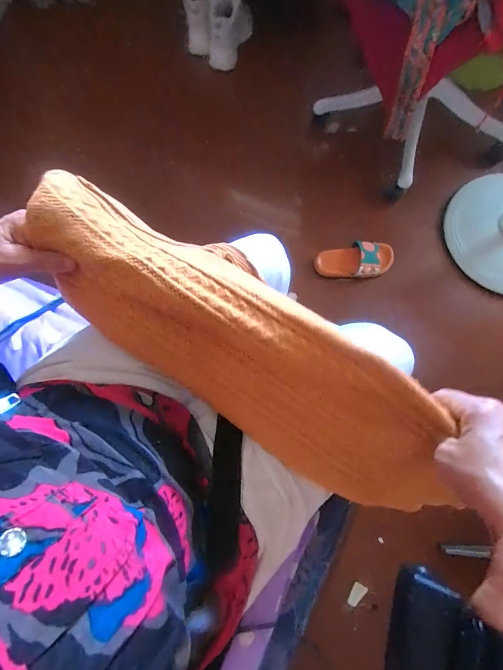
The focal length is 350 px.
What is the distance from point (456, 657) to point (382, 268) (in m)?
0.921

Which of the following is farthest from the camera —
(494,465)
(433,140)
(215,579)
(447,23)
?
(433,140)

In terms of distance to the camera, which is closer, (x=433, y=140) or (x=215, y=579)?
(x=215, y=579)

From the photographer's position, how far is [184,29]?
3.722 ft

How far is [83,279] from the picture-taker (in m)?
0.359

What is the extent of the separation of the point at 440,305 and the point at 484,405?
92.7 cm

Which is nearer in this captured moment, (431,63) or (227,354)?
(227,354)

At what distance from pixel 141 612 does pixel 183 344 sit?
22.1 centimetres

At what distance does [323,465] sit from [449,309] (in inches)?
35.80

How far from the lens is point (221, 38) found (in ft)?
3.708

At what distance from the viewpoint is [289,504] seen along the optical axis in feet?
1.267

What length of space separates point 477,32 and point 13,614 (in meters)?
0.982

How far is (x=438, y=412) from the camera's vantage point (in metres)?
0.284

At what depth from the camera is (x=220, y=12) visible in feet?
3.598

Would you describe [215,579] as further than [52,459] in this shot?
Yes

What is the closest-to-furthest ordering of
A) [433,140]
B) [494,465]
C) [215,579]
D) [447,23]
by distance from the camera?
[494,465] → [215,579] → [447,23] → [433,140]

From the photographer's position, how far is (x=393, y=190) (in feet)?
3.681

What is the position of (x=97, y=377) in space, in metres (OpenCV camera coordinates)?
(-0.170, 0.047, 0.391)

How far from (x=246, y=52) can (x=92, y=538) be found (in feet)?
4.802

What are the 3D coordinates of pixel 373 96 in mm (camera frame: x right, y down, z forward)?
(367, -717, 1062)

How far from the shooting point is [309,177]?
1261mm

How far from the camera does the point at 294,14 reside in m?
1.082

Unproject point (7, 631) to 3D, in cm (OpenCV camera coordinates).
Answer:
(-10.2, 12.4, 14.8)
